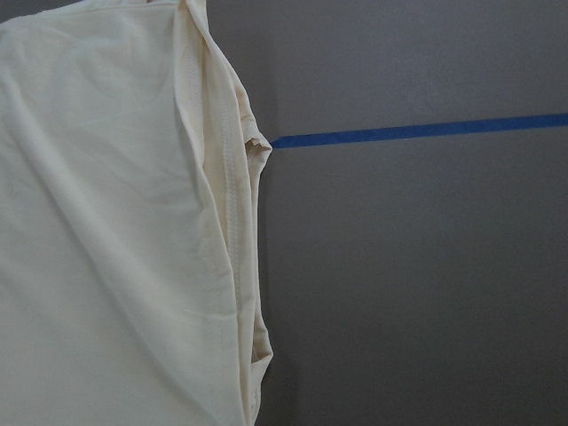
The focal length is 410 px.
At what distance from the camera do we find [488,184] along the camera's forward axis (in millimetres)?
283

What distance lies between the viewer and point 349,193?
294mm

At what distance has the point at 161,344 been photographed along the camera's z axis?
10.77 inches

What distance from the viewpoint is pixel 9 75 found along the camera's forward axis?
375 mm

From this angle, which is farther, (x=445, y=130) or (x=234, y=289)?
(x=445, y=130)

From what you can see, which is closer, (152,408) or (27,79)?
(152,408)

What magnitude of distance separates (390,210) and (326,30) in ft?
0.544

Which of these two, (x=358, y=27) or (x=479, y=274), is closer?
(x=479, y=274)

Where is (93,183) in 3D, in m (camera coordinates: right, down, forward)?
(-0.150, -0.022, 0.321)

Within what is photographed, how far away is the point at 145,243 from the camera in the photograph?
29.9cm

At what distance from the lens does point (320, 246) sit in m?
0.284

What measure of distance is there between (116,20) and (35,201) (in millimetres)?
182

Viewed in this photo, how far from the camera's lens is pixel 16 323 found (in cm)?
29.2

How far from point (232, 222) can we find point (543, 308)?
208 mm

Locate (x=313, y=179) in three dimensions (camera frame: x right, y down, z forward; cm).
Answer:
(2.1, -2.3, 30.1)

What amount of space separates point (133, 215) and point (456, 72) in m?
0.269

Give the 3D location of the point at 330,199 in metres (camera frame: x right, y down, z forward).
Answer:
(0.033, -0.009, 0.294)

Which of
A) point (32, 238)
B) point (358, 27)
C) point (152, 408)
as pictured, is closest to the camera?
point (152, 408)

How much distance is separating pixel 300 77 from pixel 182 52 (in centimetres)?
10.3

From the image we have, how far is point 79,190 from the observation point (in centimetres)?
32.0

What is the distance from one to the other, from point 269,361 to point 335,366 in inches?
1.64

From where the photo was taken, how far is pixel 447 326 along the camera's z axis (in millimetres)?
257

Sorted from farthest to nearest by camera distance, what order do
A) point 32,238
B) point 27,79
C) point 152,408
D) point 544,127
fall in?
point 27,79 → point 32,238 → point 544,127 → point 152,408
